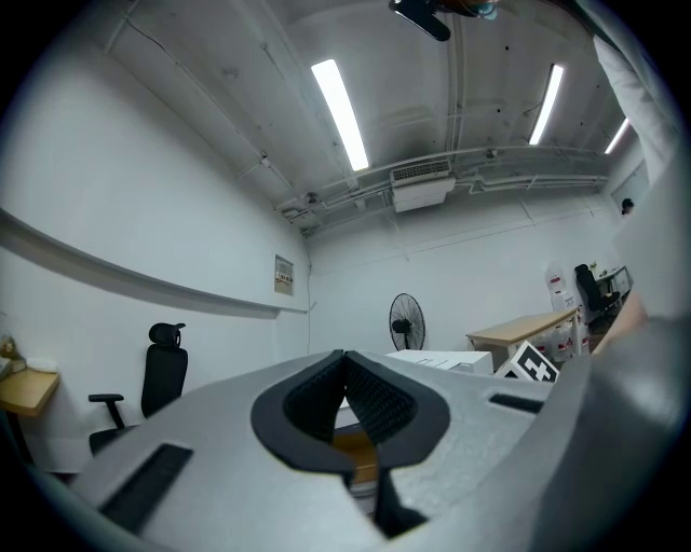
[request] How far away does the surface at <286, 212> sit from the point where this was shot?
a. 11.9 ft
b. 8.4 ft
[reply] b. 8.4 ft
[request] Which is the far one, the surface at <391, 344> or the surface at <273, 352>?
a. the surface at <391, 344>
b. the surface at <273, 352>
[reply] a. the surface at <391, 344>
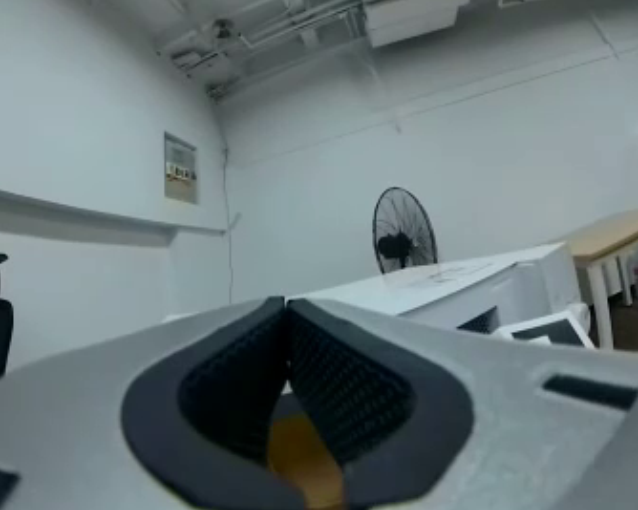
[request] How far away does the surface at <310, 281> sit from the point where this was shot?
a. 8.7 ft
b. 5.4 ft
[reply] a. 8.7 ft
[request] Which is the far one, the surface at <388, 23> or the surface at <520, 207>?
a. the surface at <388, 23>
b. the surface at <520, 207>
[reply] b. the surface at <520, 207>
